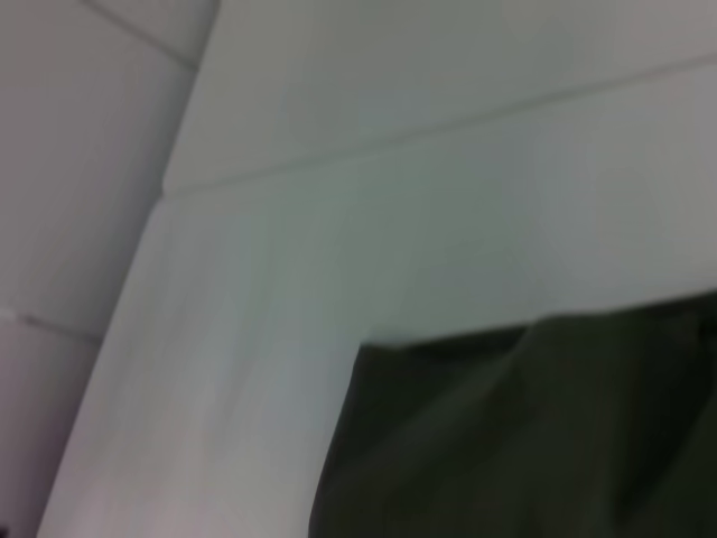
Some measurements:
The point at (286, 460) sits 50.5 centimetres from the camera.
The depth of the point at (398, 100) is 57.4 centimetres.
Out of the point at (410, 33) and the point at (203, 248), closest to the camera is the point at (410, 33).
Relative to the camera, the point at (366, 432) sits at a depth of 43.5 centimetres.
